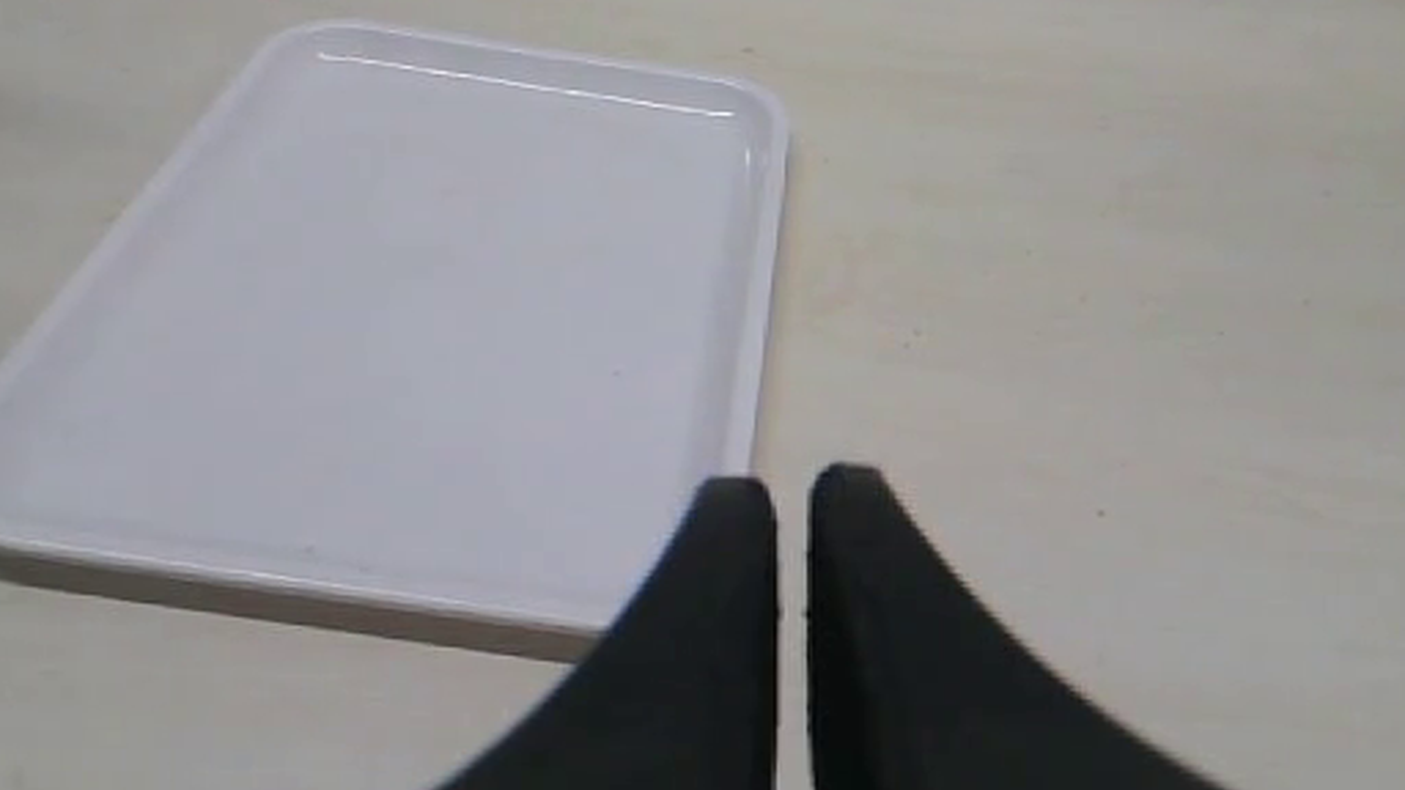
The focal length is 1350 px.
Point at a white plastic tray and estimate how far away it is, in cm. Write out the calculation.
Location: (415, 344)
Opposite edges: (81, 273), (757, 370)
Span in pixels = sqrt((757 - 81)**2 + (370 - 273)**2) = 683 px
Physical span ~ 19.7 cm
Depth = focal length * physical span / span in pixels = 1350 * 19.7 / 683 = 38.9 cm
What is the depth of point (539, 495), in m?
0.36
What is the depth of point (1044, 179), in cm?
51.0
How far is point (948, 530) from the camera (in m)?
0.36
